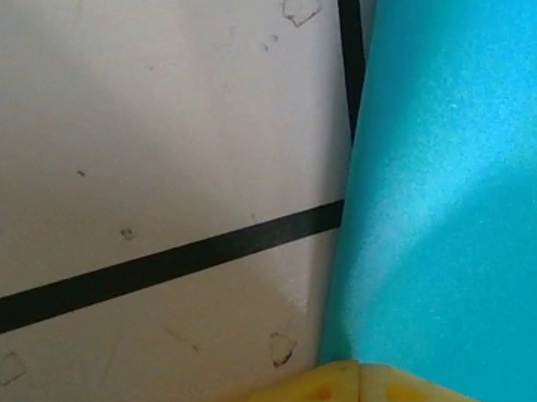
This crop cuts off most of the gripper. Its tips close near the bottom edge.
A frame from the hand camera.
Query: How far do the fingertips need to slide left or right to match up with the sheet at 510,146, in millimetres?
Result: Right 29 millimetres.
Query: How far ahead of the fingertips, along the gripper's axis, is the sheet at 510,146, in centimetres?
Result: 3.1 centimetres.
